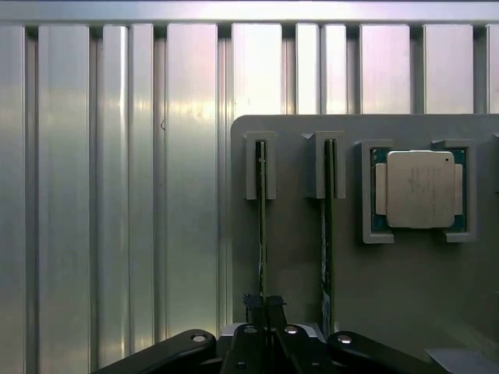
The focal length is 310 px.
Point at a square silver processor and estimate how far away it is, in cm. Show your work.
Pixel: (422, 181)
Opposite edges: (421, 150), (421, 228)
Size in pixels = 228 - 150 = 78 px
Physical size ≈ 4.3 cm
Distance = focal length * physical size / size in pixels = 310 * 4.3 / 78 = 17.1 cm
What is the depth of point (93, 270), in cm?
18.8
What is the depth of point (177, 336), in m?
0.100
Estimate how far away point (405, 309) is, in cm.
18.1
